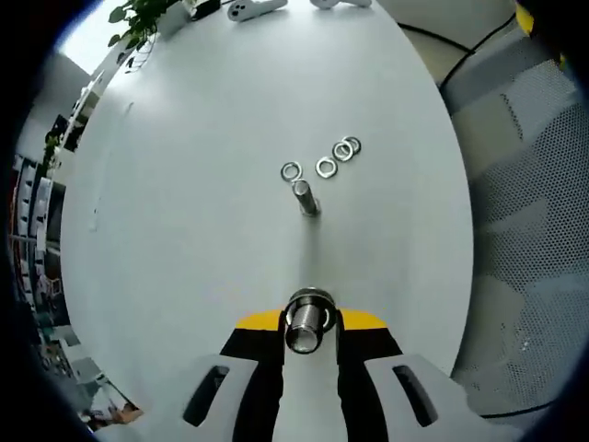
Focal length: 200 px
**If I'm looking through this camera, how far away is the spot at column 255, row 60?**
20.0 centimeters

**does the camera sit more than 20 centimeters from the spot at column 311, row 319
(Y/N)**
N

**please estimate depth for the spot at column 171, row 307**
17.1 centimeters

**Camera-to-spot at column 180, row 168 range?**
18.9 centimeters

**At what distance from the camera does the spot at column 275, row 83 appear?**
18.9 centimeters

